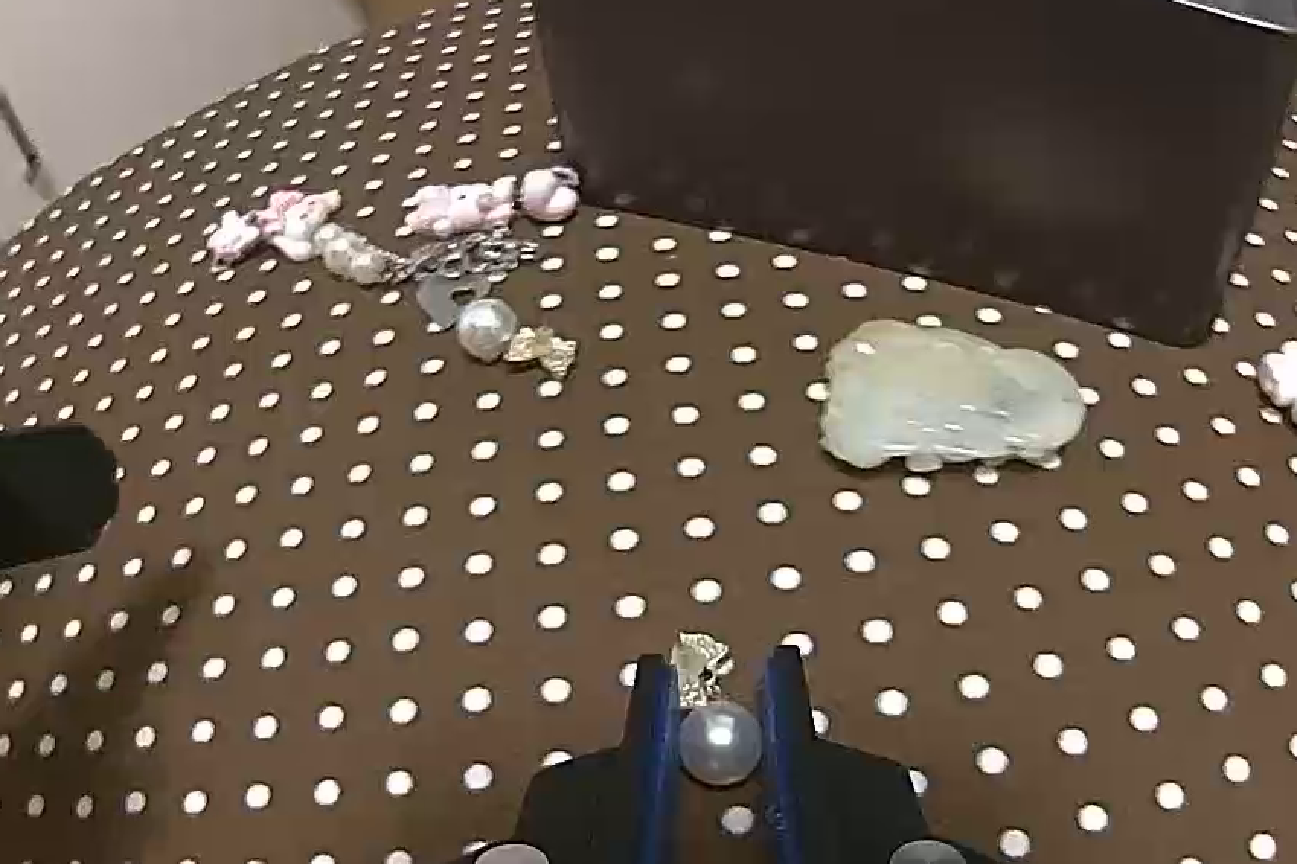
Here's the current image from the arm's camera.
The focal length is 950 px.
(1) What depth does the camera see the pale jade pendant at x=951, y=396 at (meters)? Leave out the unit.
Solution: 0.152
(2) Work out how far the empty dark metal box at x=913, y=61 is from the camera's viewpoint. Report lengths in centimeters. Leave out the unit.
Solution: 14.8
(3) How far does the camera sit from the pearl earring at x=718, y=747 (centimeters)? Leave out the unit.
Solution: 12.3
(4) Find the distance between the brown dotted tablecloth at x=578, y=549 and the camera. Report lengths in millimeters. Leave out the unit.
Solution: 150
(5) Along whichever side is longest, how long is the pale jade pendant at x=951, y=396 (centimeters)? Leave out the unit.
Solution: 4.5
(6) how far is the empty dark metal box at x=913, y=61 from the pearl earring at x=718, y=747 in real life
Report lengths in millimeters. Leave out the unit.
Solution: 114
